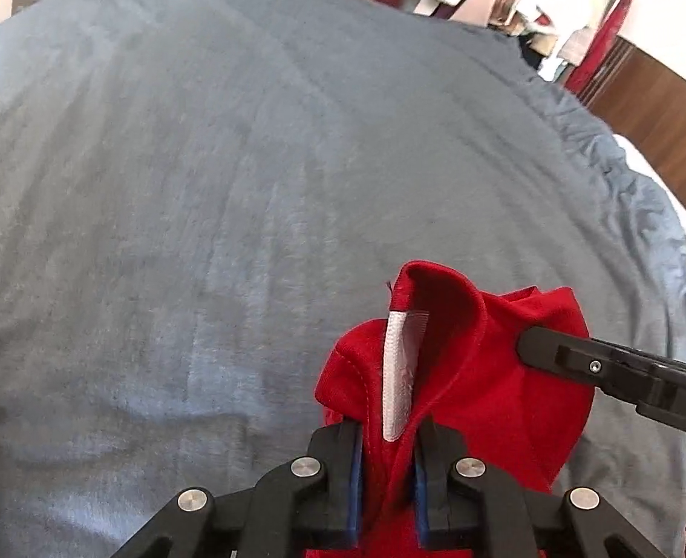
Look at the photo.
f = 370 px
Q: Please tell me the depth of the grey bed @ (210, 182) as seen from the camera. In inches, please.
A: 9.8 in
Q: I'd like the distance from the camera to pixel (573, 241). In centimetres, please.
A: 39.9 cm
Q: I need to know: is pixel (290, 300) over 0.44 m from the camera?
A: no
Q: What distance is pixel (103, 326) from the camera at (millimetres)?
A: 163 mm
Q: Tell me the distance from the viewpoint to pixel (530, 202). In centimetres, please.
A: 41.4 cm
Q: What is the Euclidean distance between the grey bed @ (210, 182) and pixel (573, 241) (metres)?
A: 0.407 m
